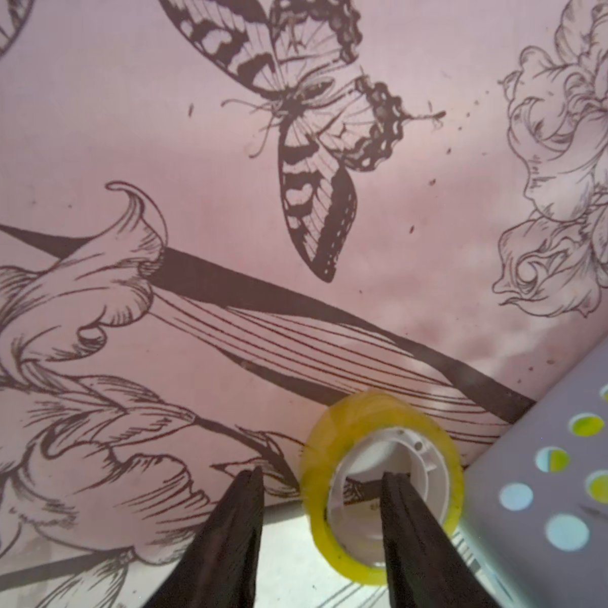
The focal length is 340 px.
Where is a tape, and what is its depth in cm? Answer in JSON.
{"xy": [372, 435], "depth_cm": 9.4}
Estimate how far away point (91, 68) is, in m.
0.091
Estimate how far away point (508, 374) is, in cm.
12.0
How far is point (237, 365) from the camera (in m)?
0.100
